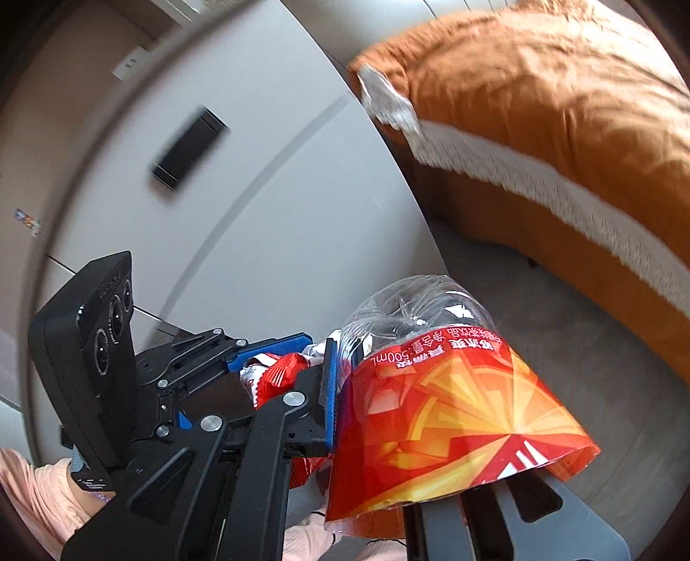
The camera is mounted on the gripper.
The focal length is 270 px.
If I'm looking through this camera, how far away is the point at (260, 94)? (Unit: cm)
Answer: 18.9 centimeters.
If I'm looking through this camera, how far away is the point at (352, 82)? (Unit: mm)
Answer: 360 millimeters.
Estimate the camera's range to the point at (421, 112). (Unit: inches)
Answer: 15.2 inches.
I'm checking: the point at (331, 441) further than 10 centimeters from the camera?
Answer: No.
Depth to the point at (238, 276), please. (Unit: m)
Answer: 0.275 meters.
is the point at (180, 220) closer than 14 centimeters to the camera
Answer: No.
